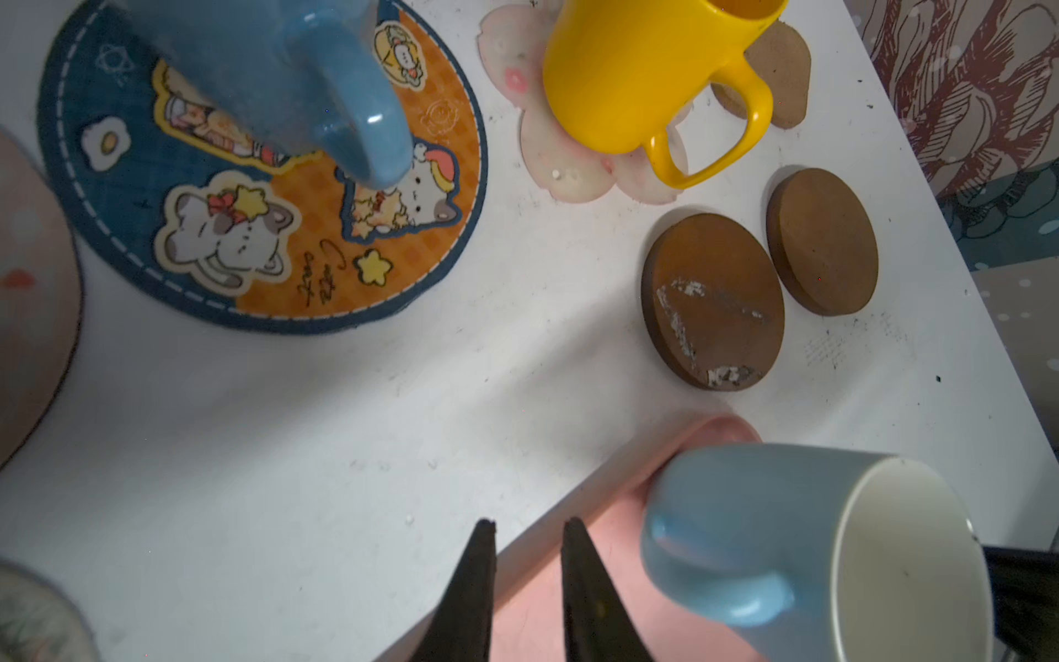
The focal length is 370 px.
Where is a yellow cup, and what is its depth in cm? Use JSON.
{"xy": [634, 56], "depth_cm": 16.3}
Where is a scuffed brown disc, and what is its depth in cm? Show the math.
Position in the image: (711, 295)
Edges: (687, 218), (738, 389)
Apparent size = √((738 - 687)² + (389 - 218)²) = 178 px
True size ≈ 10.6 cm
Distance = focal length × true size / apparent size = 370 × 10.6 / 178 = 22.0 cm
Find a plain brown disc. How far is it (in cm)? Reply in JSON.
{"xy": [777, 56], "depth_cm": 30.3}
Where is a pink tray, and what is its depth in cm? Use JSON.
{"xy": [678, 635], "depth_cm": 20.3}
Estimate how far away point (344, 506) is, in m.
0.16
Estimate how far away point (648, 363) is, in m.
0.23
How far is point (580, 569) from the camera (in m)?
0.07
